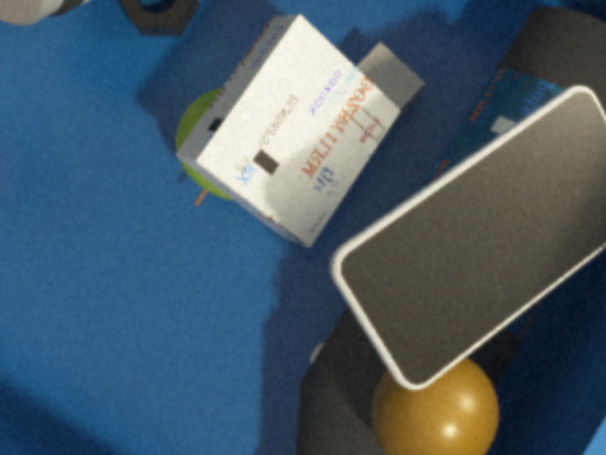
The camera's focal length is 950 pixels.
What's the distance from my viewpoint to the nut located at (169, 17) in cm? 54.3
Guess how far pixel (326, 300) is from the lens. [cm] 54.6
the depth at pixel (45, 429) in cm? 54.6
